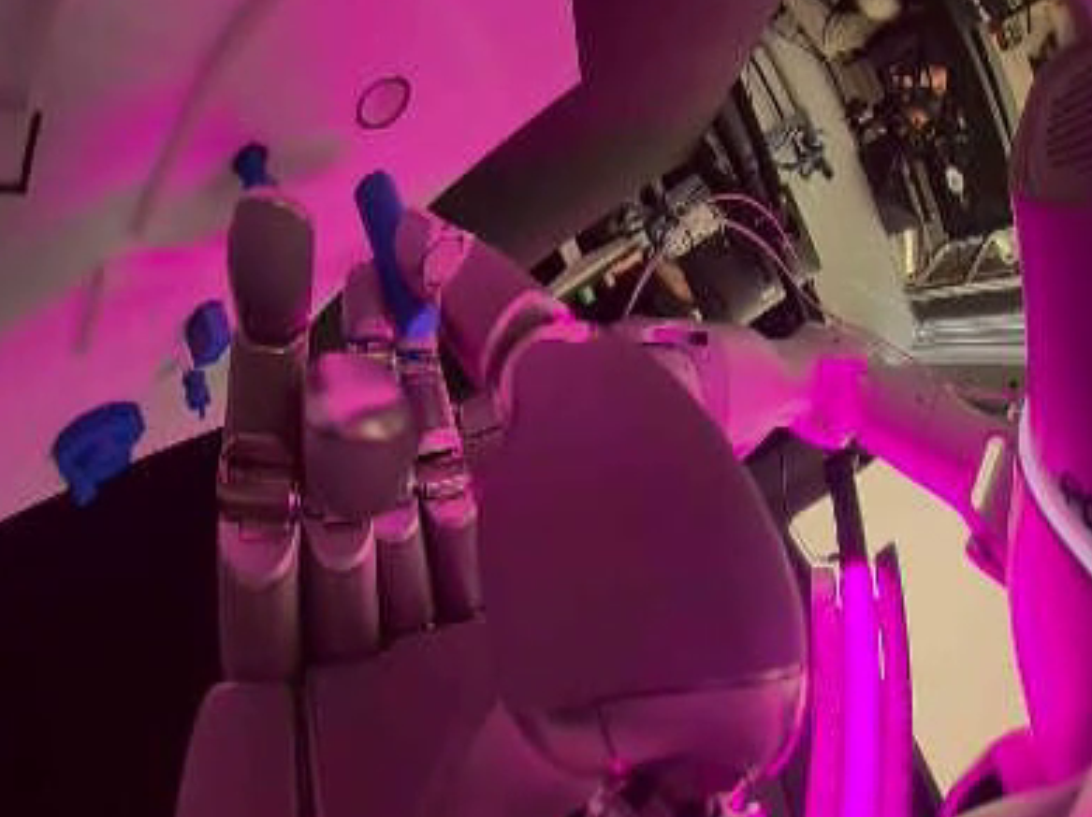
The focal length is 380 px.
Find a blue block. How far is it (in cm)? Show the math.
Location: (206, 329)
Opposite edges: (202, 305), (213, 360)
Span in the image = sqrt((213 - 202)^2 + (360 - 305)^2) = 56 px
Physical span: about 2.3 cm
Depth = focal length * physical span / span in the image = 380 * 2.3 / 56 = 15.6 cm
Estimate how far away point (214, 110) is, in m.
0.079
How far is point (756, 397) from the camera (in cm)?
33.4
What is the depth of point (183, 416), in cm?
23.4
